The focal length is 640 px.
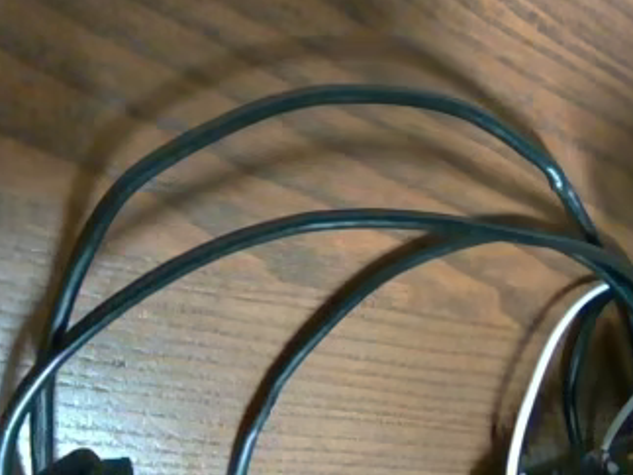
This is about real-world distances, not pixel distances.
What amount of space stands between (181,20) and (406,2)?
0.06 metres

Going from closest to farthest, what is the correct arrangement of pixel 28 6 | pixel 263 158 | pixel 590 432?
pixel 28 6 → pixel 263 158 → pixel 590 432

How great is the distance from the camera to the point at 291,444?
7.09 inches

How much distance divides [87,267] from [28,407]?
1.35 inches

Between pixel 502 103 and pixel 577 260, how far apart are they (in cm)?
6.0

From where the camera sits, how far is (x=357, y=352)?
184 mm

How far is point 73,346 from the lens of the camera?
0.15 metres

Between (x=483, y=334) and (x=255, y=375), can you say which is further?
(x=483, y=334)

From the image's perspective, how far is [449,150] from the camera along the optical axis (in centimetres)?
18.5

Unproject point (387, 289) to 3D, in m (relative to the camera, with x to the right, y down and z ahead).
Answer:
(0.021, 0.015, 0.184)

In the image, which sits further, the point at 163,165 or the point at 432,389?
the point at 432,389

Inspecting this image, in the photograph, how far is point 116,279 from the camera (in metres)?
0.15

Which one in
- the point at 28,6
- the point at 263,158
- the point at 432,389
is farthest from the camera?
the point at 432,389

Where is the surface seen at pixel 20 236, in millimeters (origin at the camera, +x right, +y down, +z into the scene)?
(-65, 0, 143)

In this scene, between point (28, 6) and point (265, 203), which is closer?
point (28, 6)

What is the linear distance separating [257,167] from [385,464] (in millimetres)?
100

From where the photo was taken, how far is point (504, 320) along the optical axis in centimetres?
20.5

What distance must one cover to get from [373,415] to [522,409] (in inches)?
2.19

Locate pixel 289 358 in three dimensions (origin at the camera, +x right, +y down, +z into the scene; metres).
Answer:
(-0.007, 0.033, 0.174)

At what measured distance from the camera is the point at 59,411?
0.15m

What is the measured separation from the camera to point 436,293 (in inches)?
7.53

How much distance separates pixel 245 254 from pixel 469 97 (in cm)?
7.9

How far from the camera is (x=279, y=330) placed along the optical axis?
17.2 centimetres
